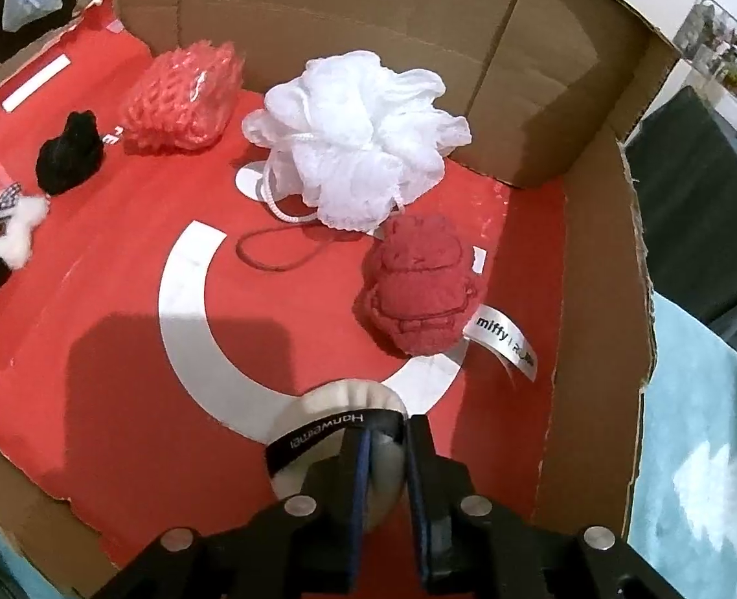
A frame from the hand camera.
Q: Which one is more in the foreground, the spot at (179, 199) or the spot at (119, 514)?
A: The spot at (119, 514).
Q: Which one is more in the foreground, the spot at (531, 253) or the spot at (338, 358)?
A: The spot at (338, 358).
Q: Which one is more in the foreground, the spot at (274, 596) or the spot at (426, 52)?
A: The spot at (274, 596).
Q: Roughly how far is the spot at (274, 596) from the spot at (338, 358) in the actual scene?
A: Looks like 11.1 cm.
